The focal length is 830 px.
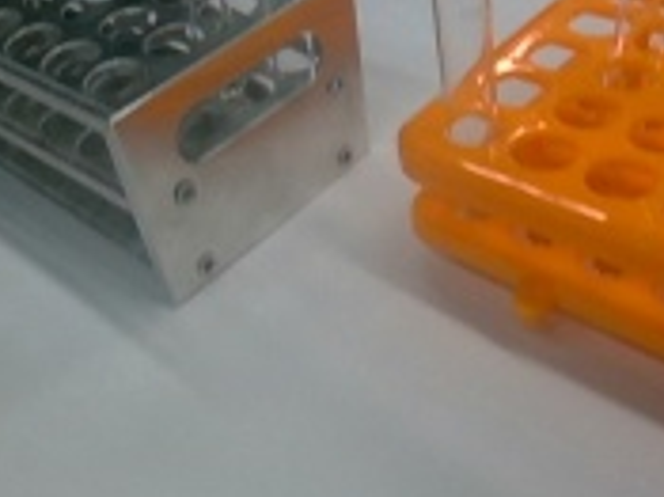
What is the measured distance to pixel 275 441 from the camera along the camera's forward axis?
0.229 metres

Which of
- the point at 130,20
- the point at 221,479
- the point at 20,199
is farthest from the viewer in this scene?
the point at 20,199

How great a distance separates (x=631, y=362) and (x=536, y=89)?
0.279ft

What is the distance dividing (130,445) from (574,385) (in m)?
0.127

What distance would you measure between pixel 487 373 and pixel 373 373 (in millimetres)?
33

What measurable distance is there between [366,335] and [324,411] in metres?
0.031

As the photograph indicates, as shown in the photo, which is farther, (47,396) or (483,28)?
(47,396)

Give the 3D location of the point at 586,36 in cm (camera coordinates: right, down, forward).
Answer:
(8.0, -6.7, 26.9)

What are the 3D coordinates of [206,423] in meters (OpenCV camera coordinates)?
(-0.037, 0.051, 0.238)

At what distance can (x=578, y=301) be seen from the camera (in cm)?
23.0

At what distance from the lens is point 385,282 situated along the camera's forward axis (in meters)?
0.270

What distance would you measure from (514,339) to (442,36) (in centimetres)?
8.9

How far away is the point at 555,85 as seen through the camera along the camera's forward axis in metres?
0.252

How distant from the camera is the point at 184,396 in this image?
9.68 inches

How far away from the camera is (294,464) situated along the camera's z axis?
0.732 feet

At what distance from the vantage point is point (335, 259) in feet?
0.922

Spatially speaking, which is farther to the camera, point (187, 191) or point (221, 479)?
point (187, 191)

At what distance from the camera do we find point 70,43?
26.2 cm

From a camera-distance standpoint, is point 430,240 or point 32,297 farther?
point 32,297

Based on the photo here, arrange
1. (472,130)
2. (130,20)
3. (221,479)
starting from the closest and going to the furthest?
(221,479), (472,130), (130,20)

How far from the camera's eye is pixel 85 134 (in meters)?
0.262

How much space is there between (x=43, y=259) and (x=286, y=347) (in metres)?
0.107

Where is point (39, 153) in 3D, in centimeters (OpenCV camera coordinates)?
(-10.0, -3.2, 28.1)
